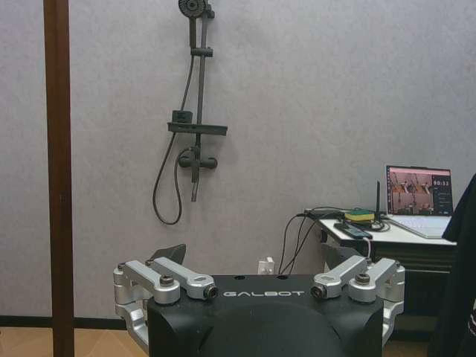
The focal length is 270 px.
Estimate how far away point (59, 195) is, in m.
0.727
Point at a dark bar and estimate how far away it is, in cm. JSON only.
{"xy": [56, 24], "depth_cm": 66.7}
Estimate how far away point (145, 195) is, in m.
1.406
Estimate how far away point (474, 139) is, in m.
1.454
